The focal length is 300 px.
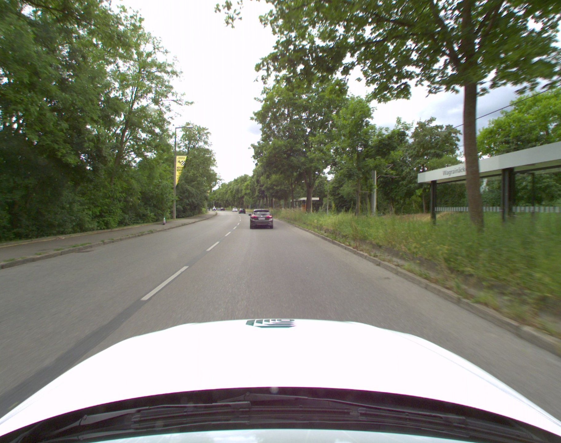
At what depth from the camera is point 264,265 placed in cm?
810

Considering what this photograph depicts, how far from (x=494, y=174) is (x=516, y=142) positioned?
2516 cm

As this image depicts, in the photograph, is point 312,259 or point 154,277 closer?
point 154,277

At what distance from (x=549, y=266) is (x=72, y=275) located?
355 inches

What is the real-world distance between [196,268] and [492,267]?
6275 millimetres

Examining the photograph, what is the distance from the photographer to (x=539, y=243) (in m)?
5.27

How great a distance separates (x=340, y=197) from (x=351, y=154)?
48320mm

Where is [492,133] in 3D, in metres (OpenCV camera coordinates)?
(20.96, -8.69, 30.33)

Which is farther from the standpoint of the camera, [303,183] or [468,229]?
[303,183]

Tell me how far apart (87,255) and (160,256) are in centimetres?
262

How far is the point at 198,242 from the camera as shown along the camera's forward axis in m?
13.6

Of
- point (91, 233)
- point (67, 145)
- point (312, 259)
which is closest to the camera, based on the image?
point (312, 259)

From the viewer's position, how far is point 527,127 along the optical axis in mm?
26728

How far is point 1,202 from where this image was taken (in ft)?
35.9

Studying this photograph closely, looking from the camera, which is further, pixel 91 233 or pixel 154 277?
pixel 91 233

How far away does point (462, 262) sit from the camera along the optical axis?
549 cm

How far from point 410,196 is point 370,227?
35.1 metres

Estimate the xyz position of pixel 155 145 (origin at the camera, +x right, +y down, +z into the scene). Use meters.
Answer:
(-9.42, -5.65, 21.63)

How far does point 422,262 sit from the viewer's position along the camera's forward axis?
267 inches

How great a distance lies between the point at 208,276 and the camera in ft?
22.0

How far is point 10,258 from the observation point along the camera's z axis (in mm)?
8335

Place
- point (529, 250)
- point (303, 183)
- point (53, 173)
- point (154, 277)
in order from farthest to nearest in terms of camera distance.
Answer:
point (303, 183), point (53, 173), point (154, 277), point (529, 250)

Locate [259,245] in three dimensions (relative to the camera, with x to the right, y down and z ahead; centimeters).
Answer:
(-91, 97, 1241)
